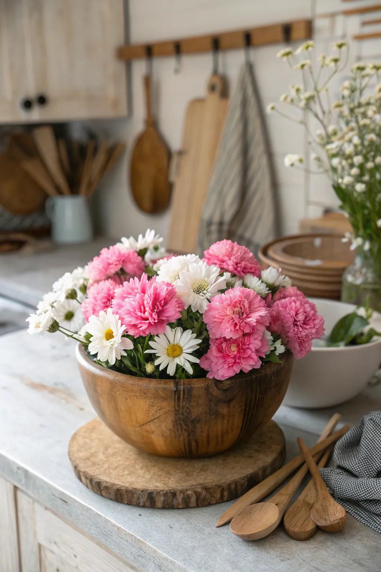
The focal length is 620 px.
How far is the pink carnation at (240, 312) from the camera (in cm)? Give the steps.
Edges: (203, 316), (269, 316)
Actual span parallel to the image plane ≈ 7.7 cm
Apparent span = 269 - 203 = 66 px
Distance = focal length · actual span / apparent span = 620 · 7.7 / 66 = 72.3 cm
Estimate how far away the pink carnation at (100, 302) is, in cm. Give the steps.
Edges: (104, 280), (87, 321)
Actual span parallel to the image plane ≈ 5.8 cm
Apparent span = √((104 - 87)² + (321 - 280)²) = 44 px
Distance = focal length · actual span / apparent span = 620 · 5.8 / 44 = 81.7 cm
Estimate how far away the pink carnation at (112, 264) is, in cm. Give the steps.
Edges: (87, 271), (143, 263)
Actual span parallel to the image plane ≈ 8.2 cm
Apparent span = √((143 - 87)² + (271 - 263)²) = 57 px
Distance = focal length · actual span / apparent span = 620 · 8.2 / 57 = 89.2 cm
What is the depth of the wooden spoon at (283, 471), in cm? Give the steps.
Edges: (216, 523), (347, 428)
Actual span parallel to the image plane ≈ 20.3 cm
Apparent span = √((347 - 216)² + (523 - 428)²) = 162 px
Distance = focal length · actual span / apparent span = 620 · 20.3 / 162 = 77.7 cm
